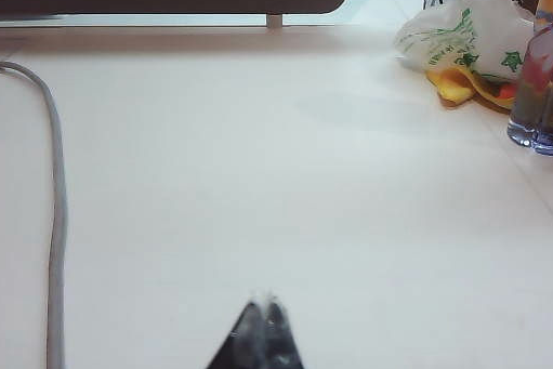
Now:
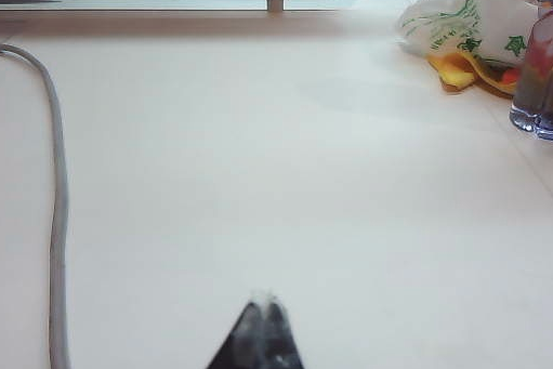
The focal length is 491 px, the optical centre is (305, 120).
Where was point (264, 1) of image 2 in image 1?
[264, 17]
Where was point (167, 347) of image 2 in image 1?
[164, 367]
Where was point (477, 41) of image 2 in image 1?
[474, 56]
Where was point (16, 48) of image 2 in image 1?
[17, 65]
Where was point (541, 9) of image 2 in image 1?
[537, 25]
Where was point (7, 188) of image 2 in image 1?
[6, 206]
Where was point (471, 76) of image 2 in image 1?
[468, 91]
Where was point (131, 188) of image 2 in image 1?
[130, 205]
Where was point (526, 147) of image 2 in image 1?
[524, 162]
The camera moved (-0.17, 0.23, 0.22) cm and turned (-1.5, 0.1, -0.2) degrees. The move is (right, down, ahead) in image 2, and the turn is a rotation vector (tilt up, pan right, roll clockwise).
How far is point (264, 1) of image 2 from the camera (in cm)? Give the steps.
Match in image 1: (264, 17)
Lens distortion: small
Corrected for the turn = (264, 17) rotated by (1.5, -0.1, 0.2) degrees = (263, 3)
Parallax in y = 3 − 1 = 2 px, too small to triangulate
Depth ≈ 72.4 cm
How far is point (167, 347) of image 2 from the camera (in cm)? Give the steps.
Match in image 1: (164, 367)
Lens distortion: small
Corrected for the turn = (164, 367) rotated by (1.5, -0.1, 0.2) degrees = (164, 351)
Parallax in y = 351 − 347 = 4 px, too small to triangulate
Depth ≈ 24.9 cm
